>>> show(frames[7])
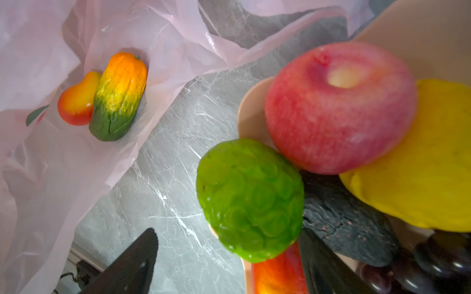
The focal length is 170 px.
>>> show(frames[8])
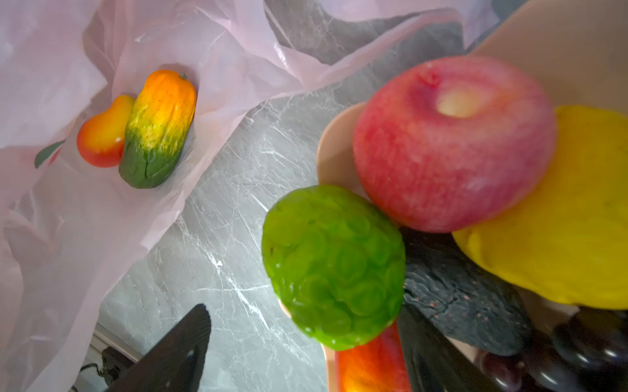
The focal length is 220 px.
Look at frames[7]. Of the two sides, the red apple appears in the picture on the right.
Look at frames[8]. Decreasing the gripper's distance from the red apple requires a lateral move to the right.
